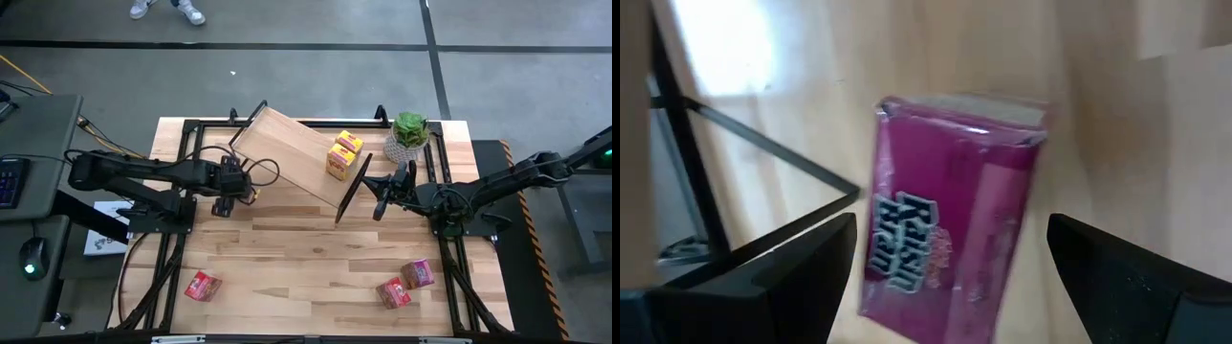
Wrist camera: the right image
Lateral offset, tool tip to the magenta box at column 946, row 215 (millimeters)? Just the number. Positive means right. -5
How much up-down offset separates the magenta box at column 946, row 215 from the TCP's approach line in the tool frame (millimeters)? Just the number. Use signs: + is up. 20
